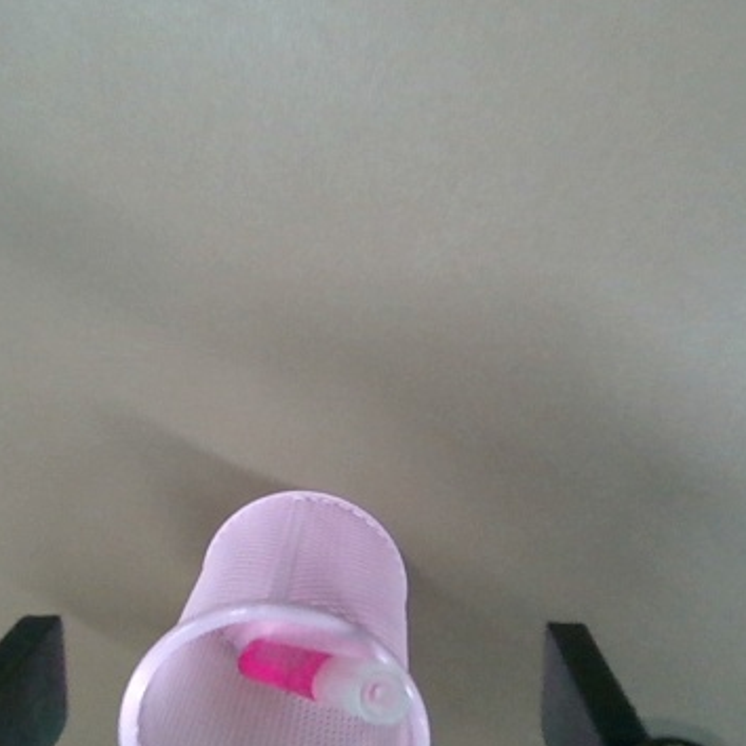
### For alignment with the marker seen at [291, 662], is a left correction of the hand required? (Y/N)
Y

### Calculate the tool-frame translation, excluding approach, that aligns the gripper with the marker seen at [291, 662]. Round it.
left 0.01 metres and down 0.06 metres

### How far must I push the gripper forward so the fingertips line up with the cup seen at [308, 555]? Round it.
0.10 metres

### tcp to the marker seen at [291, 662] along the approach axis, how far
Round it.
0.13 metres

